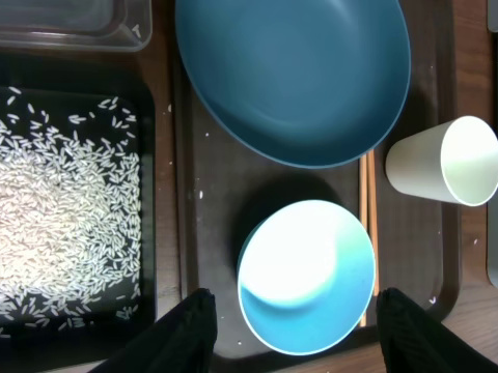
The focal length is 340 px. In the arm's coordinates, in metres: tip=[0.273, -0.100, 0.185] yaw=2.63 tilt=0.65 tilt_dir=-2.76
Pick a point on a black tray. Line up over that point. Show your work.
Black tray: pixel (57, 81)
Going straight down, the gripper lands at: (188, 237)
Offset right in the image: about -0.088 m
Offset up in the image: about 0.107 m
Image right, in the arm's axes = (cos(yaw), sin(yaw)) = (cos(2.63), sin(2.63)) = (-0.872, 0.490)
Image up, in the arm's axes = (-sin(yaw), cos(yaw)) = (-0.490, -0.872)
Move = offset right * image right + offset up * image up = -0.088 * (-0.872, 0.490) + 0.107 * (-0.490, -0.872) = (0.024, -0.136) m
Target = tip + move = (0.273, -0.100) + (0.024, -0.136) = (0.297, -0.236) m
Distance to move = sqrt(0.024^2 + (-0.136)^2) = 0.138 m
Lined up before moving (within 0.02 m)? 0.138 >= 0.02, so no
